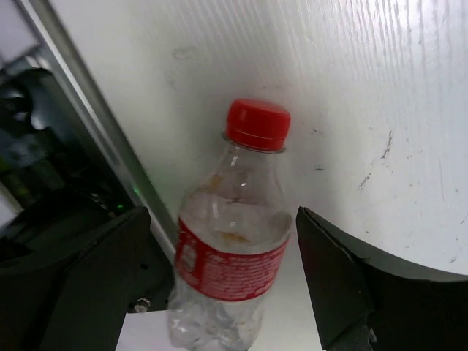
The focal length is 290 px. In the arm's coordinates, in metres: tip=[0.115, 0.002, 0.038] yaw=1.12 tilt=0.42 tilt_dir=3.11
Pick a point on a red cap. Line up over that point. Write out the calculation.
Red cap: pixel (257, 126)
Spot straight below the gripper: (222, 211)
Offset right in the image ≈ 0.016 m
Offset up in the image ≈ 0.047 m
Image right, in the arm's axes = (cos(yaw), sin(yaw)) = (cos(1.12), sin(1.12)) = (0.436, 0.900)
Image up, in the arm's axes = (-sin(yaw), cos(yaw)) = (-0.900, 0.436)
Move = offset right * image right + offset up * image up = 0.016 * (0.436, 0.900) + 0.047 * (-0.900, 0.436) = (-0.035, 0.035) m
Target = tip + move = (0.115, 0.002) + (-0.035, 0.035) = (0.080, 0.037) m
Distance to move = sqrt((-0.035)^2 + 0.035^2) = 0.049 m
Lined up before moving (within 0.02 m)? 0.049 >= 0.02, so no
